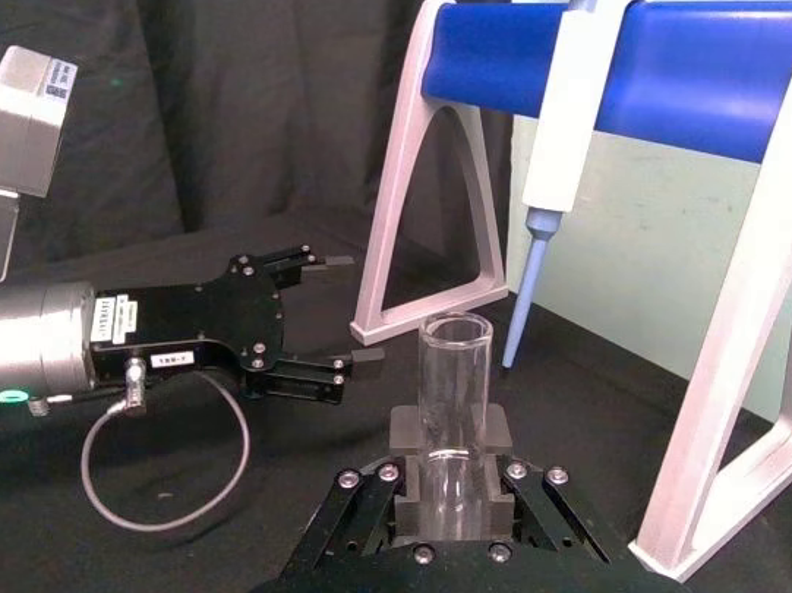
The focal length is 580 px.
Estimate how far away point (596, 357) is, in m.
0.480
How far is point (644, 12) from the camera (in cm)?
29.4
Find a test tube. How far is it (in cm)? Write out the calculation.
Position in the image: (464, 498)
Opposite edges: (420, 426), (483, 426)
Span in the image = 483 - 420 = 63 px
Real span ≈ 1.6 cm
Depth = focal length * real span / span in the image = 580 * 1.6 / 63 = 14.7 cm
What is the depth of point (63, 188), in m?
0.630
